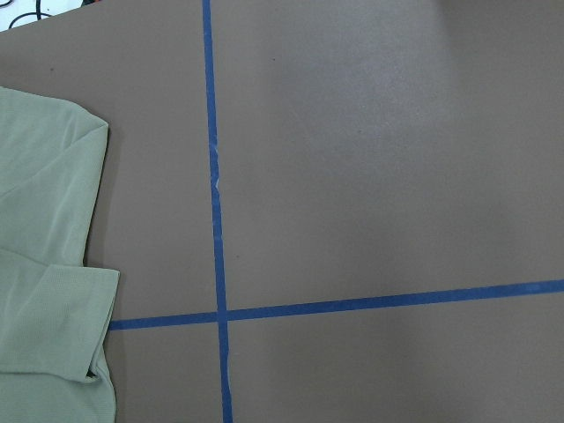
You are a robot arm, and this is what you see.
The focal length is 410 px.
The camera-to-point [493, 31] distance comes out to 38.9 cm.
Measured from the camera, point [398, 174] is 38.7 cm away.
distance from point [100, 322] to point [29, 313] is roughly 9.5 cm
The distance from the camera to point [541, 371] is 33.1 cm.
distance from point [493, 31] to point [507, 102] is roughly 7.4 cm
